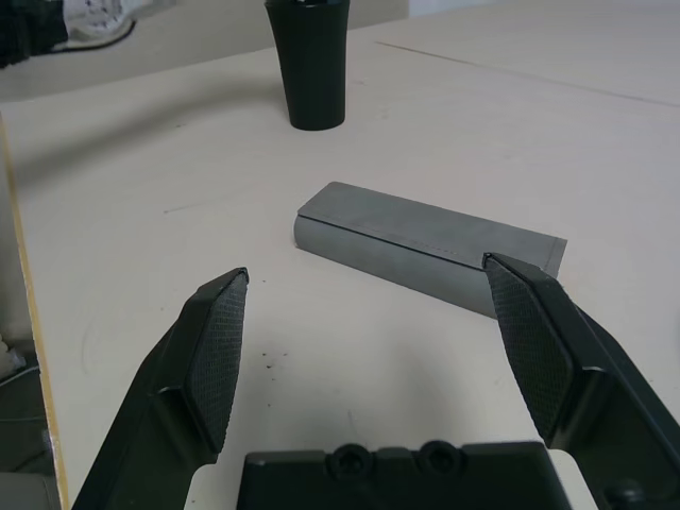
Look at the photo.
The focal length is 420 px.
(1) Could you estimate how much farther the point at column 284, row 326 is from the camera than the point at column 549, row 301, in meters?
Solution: 0.127 m.
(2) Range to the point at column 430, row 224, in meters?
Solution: 0.239 m.
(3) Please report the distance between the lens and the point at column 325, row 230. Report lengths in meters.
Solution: 0.249 m.
